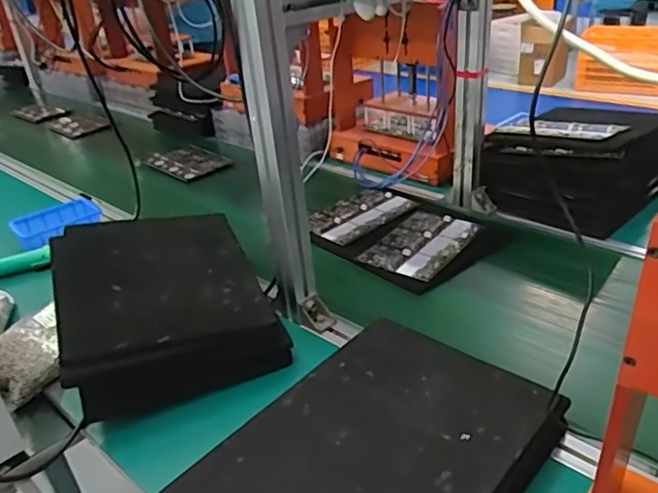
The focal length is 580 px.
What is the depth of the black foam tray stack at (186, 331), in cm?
82.0
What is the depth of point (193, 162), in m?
1.485
